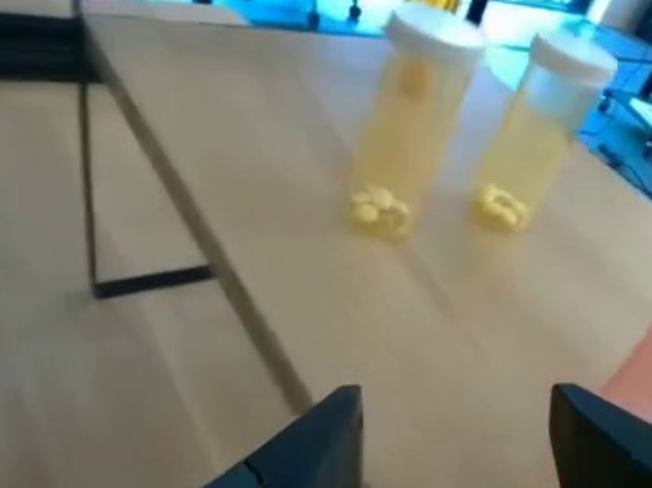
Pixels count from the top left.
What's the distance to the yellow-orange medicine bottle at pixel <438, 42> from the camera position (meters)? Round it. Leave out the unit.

0.14

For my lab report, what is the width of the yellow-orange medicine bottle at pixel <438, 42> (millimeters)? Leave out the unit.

22

